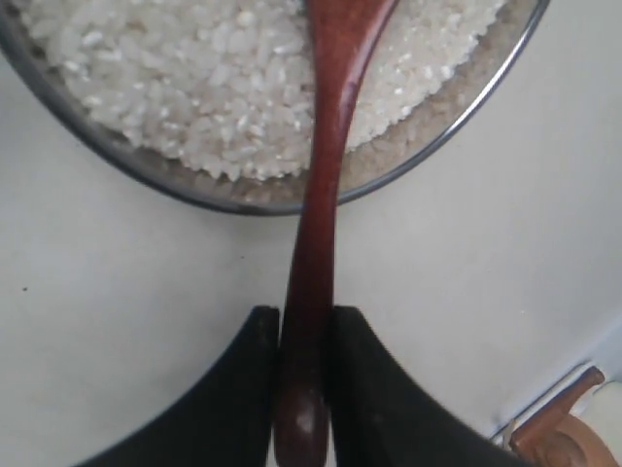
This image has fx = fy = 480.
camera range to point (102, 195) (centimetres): 16.7
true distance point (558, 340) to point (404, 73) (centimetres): 50.0
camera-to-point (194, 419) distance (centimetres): 7.0
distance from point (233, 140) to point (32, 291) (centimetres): 11.1
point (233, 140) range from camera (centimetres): 11.3
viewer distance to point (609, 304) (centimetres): 56.0
